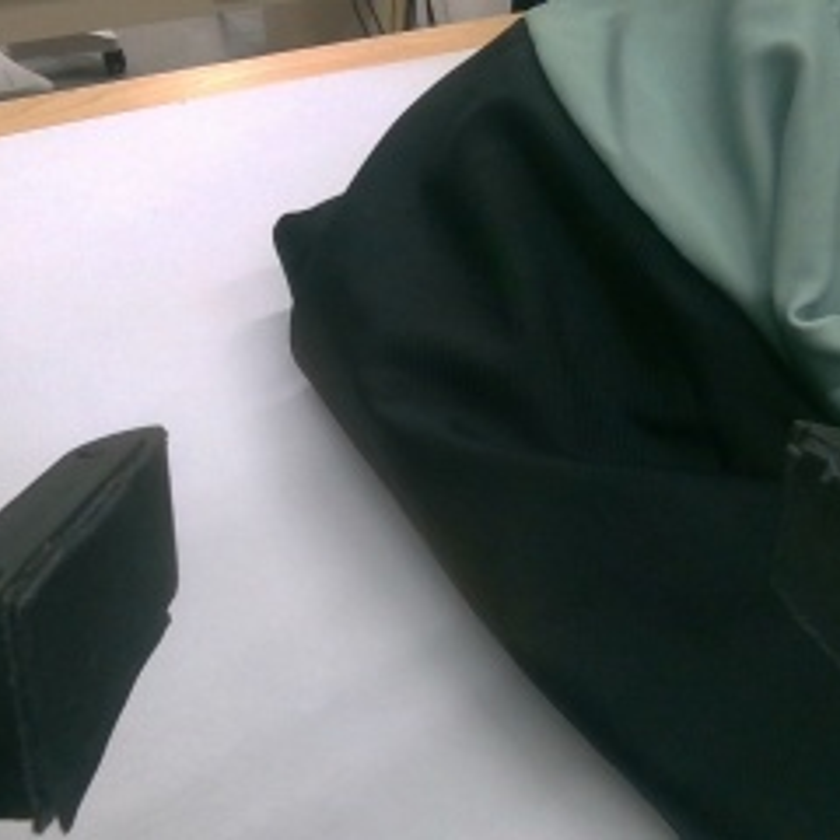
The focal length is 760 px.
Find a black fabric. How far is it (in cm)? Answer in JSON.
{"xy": [565, 397], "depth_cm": 18.8}
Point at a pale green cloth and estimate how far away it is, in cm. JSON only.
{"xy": [743, 99], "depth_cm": 17.5}
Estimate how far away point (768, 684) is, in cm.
15.7
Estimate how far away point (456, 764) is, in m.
0.156
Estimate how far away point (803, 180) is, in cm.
16.8
